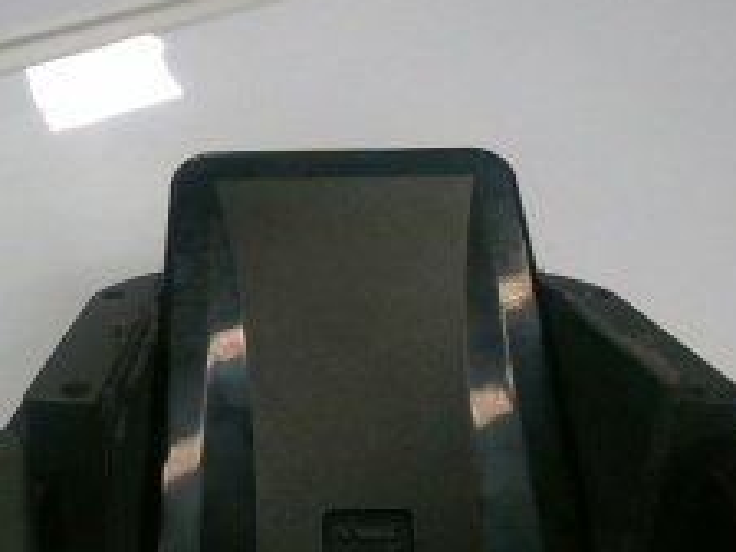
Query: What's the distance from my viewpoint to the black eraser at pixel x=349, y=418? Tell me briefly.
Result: Its depth is about 8.2 cm.
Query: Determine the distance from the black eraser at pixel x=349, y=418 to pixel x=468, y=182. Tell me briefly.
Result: Just about 4.1 cm.
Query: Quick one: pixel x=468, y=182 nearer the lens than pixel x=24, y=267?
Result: yes
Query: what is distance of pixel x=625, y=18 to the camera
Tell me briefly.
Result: Pixel x=625, y=18 sits about 26.8 cm away.
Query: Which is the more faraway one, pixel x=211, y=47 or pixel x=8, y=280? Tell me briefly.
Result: The farther one is pixel x=211, y=47.
